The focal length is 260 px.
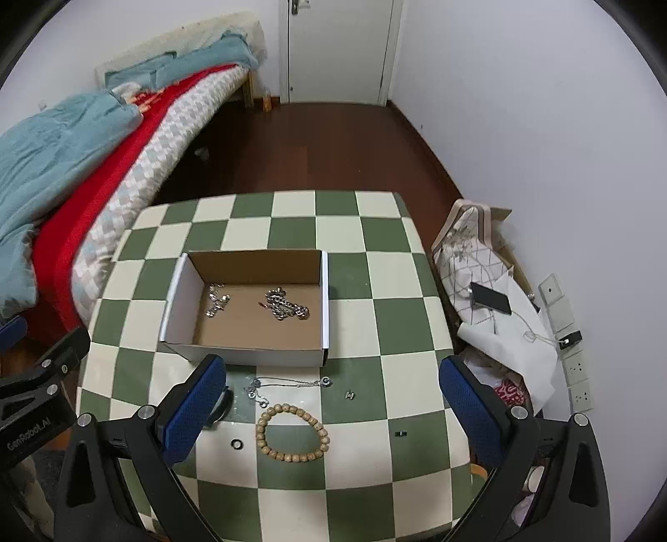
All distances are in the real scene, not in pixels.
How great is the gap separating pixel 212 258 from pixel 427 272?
306mm

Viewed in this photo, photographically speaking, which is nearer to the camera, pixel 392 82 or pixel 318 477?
pixel 318 477

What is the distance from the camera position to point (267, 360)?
0.857 ft

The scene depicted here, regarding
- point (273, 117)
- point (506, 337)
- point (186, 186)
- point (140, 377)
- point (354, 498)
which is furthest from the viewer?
point (273, 117)

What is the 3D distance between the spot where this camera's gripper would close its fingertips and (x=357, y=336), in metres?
0.192

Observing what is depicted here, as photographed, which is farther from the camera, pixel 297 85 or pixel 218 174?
pixel 297 85

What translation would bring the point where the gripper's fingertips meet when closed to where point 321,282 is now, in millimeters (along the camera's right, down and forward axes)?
(-13, -38, 156)

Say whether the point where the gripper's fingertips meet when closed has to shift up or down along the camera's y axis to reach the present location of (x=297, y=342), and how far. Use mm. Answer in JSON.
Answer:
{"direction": "down", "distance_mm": 36}

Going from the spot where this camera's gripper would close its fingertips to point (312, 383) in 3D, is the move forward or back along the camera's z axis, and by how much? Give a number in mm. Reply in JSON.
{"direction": "forward", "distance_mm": 152}

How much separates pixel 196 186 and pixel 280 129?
0.735 m

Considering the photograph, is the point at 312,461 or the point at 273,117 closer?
the point at 312,461

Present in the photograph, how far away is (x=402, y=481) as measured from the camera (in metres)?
0.221

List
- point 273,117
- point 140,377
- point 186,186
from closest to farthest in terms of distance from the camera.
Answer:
1. point 140,377
2. point 186,186
3. point 273,117

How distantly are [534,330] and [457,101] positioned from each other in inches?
44.05

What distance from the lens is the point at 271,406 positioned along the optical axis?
0.858ft

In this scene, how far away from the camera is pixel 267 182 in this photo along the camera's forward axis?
1.155 metres

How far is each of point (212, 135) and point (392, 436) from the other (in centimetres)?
192.7

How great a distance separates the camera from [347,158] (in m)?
1.310

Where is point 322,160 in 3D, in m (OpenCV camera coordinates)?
(-0.049, -0.669, 1.285)

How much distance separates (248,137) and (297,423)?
1688mm

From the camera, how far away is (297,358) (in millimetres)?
259

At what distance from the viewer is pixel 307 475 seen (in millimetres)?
223

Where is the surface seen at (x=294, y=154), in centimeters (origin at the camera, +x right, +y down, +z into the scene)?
(-20.7, -71.9, 130.4)

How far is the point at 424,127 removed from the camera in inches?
53.34

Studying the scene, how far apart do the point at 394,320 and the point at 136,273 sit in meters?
0.416

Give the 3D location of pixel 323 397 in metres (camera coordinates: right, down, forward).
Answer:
(-0.010, 0.130, 0.274)

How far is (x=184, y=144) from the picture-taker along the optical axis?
66.1 cm
